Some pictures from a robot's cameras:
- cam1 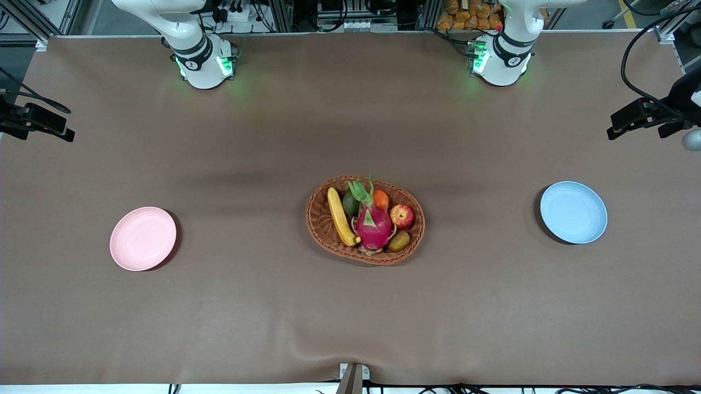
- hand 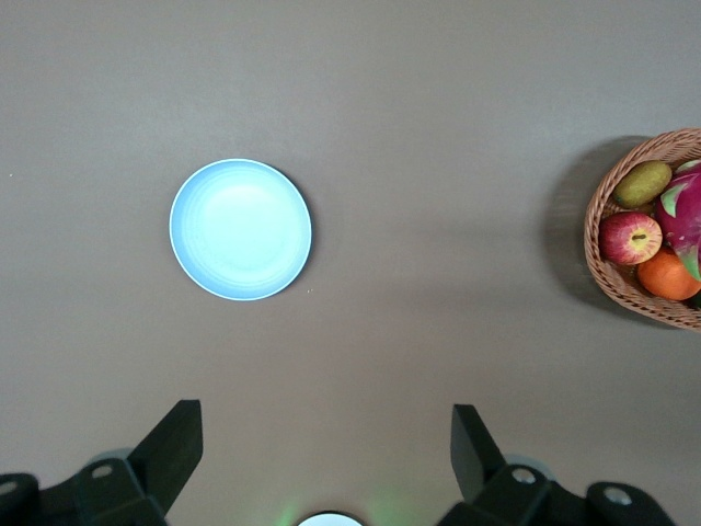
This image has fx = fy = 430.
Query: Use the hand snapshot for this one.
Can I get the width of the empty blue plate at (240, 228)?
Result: around 199 mm
